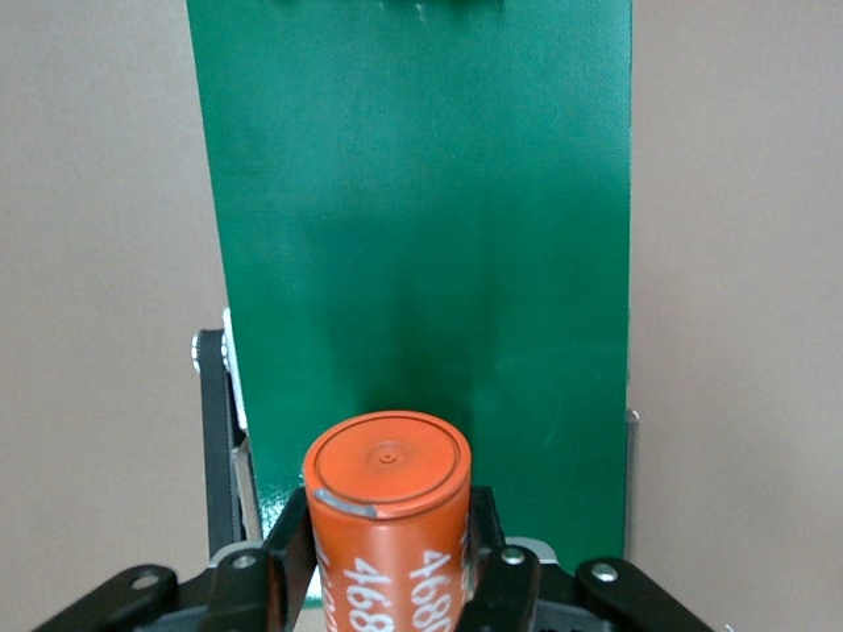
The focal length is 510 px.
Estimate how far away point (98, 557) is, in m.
0.274
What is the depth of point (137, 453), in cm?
26.4
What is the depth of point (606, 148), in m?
0.177
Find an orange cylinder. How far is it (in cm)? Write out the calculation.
Location: (387, 512)
Opposite edges: (311, 521), (468, 521)
Size in the image = 468 − 311 = 157 px
Actual size ≈ 4.1 cm
Depth = focal length × actual size ÷ size in the image = 510 × 4.1 ÷ 157 = 13.3 cm
